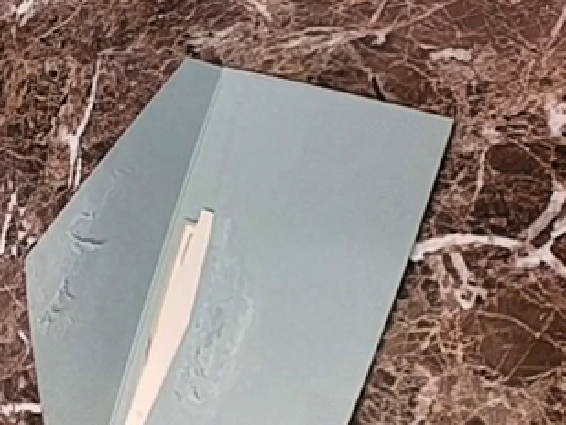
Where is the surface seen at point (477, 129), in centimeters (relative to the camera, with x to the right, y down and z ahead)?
(7.0, -3.0, 21.8)

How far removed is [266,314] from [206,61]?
0.376 feet

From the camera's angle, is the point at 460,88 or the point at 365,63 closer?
the point at 460,88

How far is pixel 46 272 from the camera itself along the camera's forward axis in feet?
0.862

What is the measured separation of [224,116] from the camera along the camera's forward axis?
10.75 inches

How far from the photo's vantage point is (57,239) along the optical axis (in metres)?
0.263

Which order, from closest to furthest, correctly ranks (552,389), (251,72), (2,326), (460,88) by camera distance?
(552,389)
(460,88)
(251,72)
(2,326)

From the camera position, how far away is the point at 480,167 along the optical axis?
0.707ft

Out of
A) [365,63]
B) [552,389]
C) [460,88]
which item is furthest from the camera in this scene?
[365,63]

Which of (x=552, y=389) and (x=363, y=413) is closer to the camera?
(x=552, y=389)

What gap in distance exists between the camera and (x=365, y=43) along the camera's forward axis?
0.245 m

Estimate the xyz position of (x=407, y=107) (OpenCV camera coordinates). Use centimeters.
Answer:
(4.7, -4.0, 23.2)

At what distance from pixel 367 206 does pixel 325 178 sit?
2.1cm

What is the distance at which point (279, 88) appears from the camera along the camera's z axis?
0.856 ft

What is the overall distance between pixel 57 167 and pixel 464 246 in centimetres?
21.9

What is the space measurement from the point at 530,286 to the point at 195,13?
197mm

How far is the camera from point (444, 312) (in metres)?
0.215

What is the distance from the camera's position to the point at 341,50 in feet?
0.820

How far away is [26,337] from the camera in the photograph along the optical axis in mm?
321

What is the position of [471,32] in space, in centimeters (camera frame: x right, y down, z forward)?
(7.1, -6.8, 22.3)

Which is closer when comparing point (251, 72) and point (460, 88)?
point (460, 88)

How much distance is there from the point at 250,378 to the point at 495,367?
0.318 feet

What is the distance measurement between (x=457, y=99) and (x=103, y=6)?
0.208m
